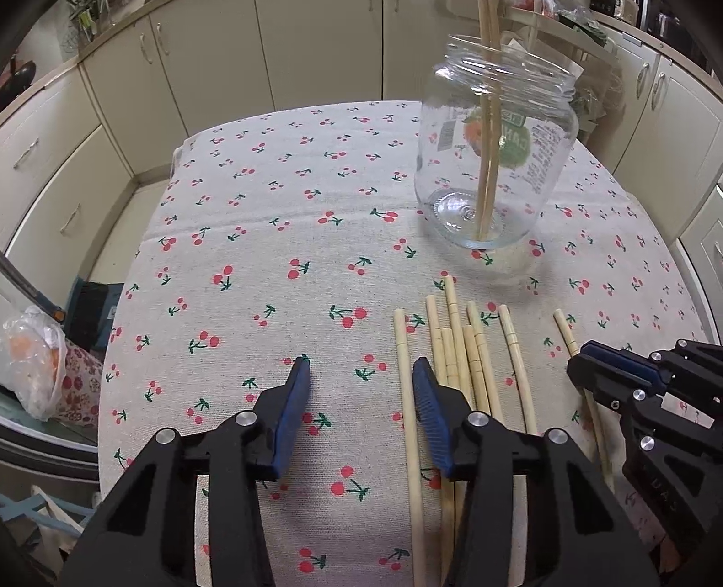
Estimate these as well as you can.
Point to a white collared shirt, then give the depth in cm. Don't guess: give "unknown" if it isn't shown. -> unknown
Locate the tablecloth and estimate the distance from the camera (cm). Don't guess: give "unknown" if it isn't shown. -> (270,252), 16.7 cm
